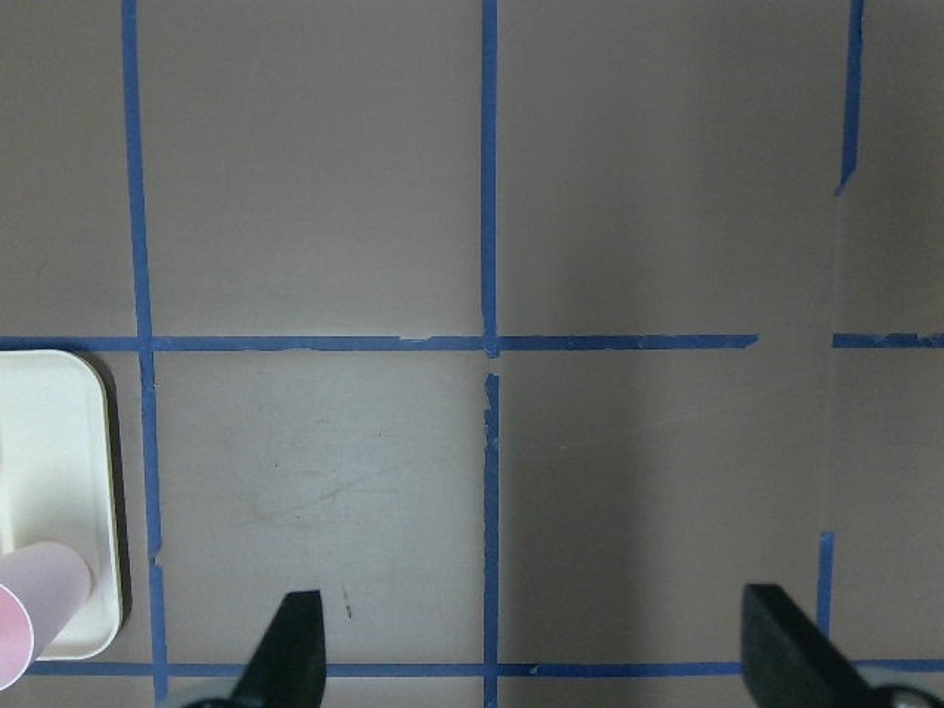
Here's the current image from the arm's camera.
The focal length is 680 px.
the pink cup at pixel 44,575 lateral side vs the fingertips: left
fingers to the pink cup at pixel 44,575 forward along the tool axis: 0.268 m
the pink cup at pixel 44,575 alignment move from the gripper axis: 0.294 m left, 0.116 m down
